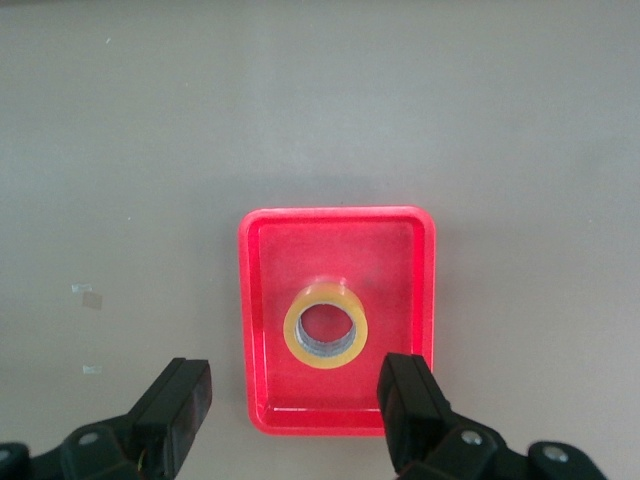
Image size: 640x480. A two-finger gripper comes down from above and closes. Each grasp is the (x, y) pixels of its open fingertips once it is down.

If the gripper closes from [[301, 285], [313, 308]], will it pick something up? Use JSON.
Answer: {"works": true}

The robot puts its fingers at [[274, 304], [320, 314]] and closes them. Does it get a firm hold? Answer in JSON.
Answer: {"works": true}

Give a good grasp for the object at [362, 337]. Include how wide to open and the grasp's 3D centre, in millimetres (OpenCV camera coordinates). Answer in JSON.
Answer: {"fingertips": [[279, 315], [308, 319]], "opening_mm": 42, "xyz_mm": [-40, 108, 553]}

